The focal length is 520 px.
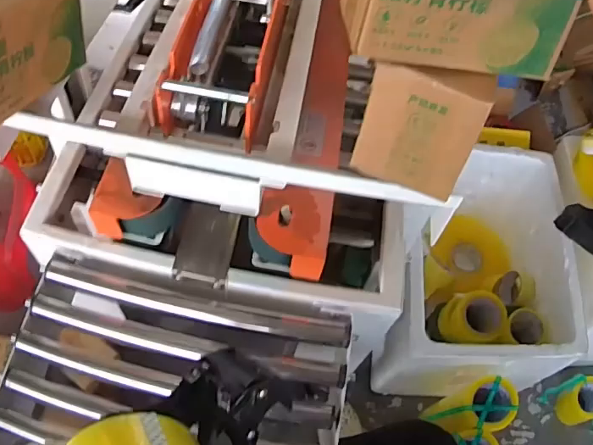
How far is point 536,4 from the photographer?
0.35m

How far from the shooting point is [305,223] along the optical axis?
0.64 meters

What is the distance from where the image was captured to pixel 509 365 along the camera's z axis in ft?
3.01

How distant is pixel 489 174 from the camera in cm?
123.5

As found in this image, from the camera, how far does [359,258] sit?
1.03 metres

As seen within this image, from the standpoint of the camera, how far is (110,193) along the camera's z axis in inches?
24.47

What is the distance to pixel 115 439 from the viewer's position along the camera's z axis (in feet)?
1.05

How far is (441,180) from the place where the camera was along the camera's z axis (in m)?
0.46

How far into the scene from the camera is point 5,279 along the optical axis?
104.1 centimetres
